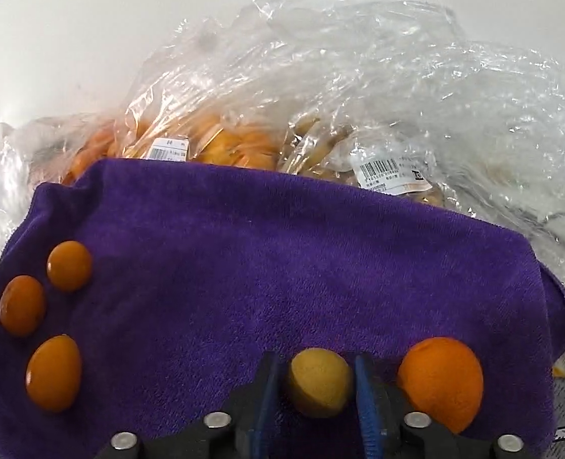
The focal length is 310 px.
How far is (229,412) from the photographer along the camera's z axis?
0.077m

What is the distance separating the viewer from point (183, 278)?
175mm

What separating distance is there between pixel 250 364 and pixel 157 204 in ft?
0.467

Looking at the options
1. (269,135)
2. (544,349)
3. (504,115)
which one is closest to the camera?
(544,349)

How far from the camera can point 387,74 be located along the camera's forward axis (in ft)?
0.693

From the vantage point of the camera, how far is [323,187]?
174 millimetres

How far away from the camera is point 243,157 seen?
0.230m

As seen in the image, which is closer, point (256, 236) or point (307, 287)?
point (307, 287)

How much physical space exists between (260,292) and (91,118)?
0.325 meters

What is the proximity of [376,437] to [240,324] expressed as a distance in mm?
96

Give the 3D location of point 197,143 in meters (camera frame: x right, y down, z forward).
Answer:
(-0.068, -0.070, 0.238)

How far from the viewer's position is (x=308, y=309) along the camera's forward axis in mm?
151

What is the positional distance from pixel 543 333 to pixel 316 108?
0.217m

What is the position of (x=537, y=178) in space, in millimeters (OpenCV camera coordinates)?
(198, -51, 184)

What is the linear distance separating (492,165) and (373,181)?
0.101m

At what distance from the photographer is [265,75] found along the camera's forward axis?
24.7cm

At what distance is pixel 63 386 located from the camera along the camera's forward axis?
108 mm

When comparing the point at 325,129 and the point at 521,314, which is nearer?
the point at 521,314

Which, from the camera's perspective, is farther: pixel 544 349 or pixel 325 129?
pixel 325 129

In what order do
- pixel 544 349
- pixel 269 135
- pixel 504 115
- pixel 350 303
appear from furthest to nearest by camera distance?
pixel 269 135, pixel 504 115, pixel 350 303, pixel 544 349

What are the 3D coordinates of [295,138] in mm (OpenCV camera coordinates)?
(9, -71, 234)

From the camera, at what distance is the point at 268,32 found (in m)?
0.231

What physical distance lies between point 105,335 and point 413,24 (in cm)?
31.5
